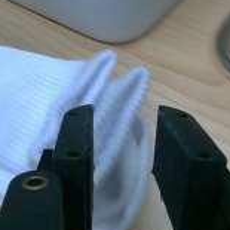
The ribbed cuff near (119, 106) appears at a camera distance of 7.1 inches.
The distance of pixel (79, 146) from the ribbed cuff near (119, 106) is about 3.9 inches.
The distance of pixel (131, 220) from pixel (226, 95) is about 3.7 inches.
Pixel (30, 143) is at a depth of 6.5 inches.
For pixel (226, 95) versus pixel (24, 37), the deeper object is pixel (24, 37).
